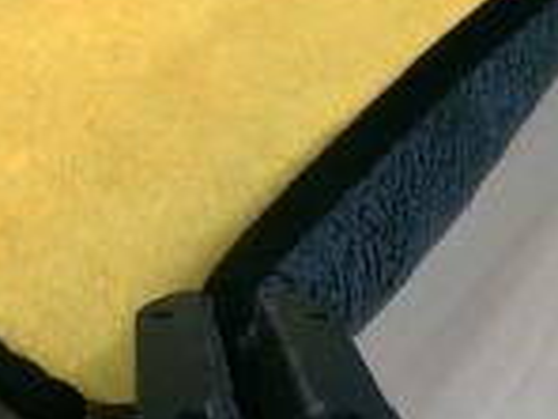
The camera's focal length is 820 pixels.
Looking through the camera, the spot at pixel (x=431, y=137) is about 22.0cm away.
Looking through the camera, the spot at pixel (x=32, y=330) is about 17.3cm away.
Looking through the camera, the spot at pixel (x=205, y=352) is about 9.5cm away.
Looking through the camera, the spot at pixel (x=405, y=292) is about 22.6cm away.
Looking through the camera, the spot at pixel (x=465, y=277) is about 23.8cm away.
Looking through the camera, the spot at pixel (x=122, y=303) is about 18.6cm away.
